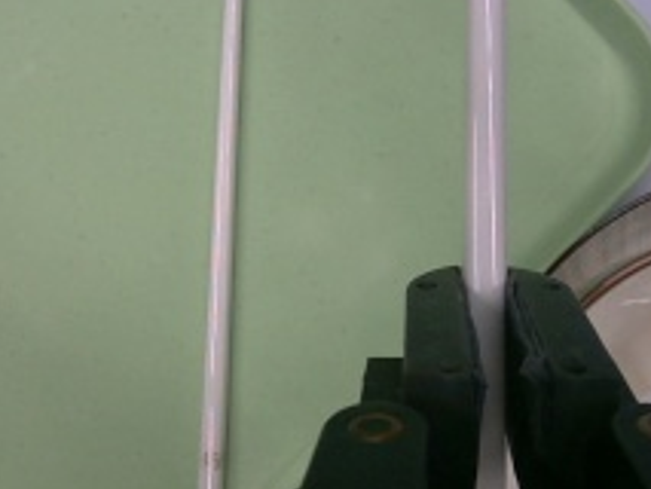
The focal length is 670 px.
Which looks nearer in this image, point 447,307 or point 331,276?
point 447,307

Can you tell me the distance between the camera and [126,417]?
21.2cm

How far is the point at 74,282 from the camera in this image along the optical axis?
215mm

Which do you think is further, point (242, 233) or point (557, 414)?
point (242, 233)

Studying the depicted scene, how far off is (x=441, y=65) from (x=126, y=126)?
97mm

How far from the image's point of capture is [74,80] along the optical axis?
216 mm

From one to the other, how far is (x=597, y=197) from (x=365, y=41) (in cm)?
8.5

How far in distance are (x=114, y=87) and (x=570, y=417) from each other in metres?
0.18

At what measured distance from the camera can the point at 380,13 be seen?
20.7cm

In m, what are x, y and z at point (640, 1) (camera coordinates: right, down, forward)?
(0.099, -0.077, 0.201)

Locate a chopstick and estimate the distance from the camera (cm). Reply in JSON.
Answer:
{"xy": [484, 102], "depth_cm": 9.4}

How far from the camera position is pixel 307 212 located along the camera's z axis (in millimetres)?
208

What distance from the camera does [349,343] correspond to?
205 mm

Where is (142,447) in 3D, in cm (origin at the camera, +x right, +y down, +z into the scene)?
(-5.5, 6.3, 21.1)

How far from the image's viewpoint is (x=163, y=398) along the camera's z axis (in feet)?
0.69

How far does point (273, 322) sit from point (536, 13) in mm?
125

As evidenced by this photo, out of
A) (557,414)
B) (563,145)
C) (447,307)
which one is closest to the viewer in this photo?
(557,414)

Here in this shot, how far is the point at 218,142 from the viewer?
21.1cm
